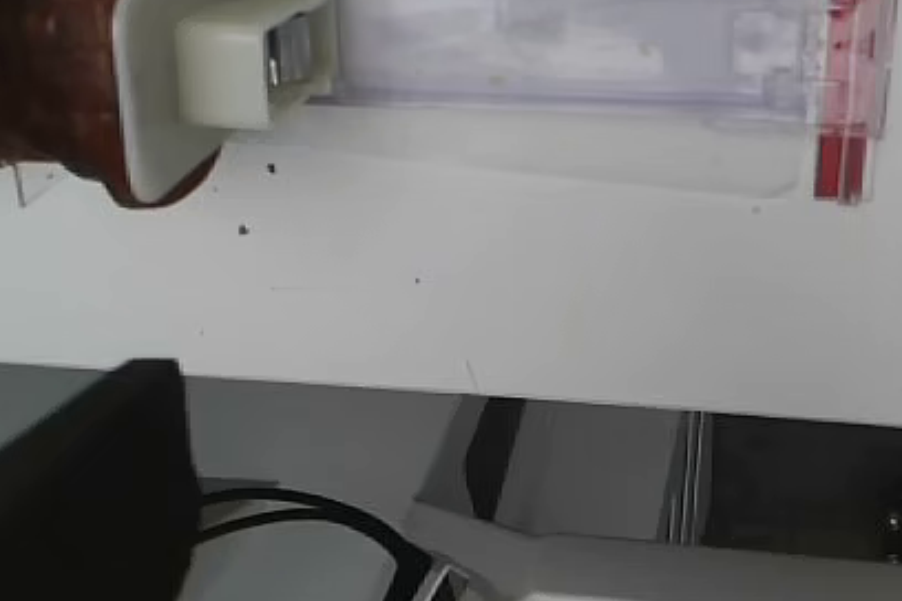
Which way is the stacked meat patties at pixel (x=5, y=38) from the fingertips, left or right, and how far, in millimeters? Format: JSON Positive means right. -> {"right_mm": -94}
How far forward of the tool tip is the stacked meat patties at pixel (x=5, y=38), along the tool axis, in millimeters? Format: JSON -> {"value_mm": 81}
How should the TCP move vertically in its camera image, up or down, to point straight at the stacked meat patties at pixel (x=5, y=38)? Format: JSON -> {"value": "up"}
